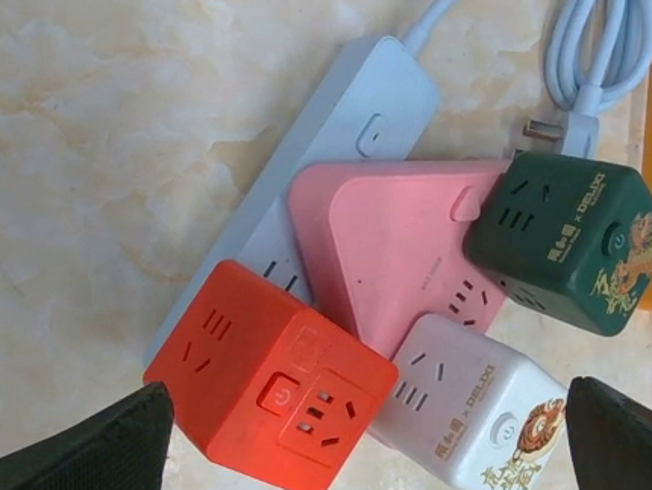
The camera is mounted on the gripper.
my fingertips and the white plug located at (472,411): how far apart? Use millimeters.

roughly 102 millimetres

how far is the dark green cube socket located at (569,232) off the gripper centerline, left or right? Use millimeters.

right 74 millimetres

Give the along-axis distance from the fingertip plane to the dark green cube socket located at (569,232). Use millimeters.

roughly 102 millimetres

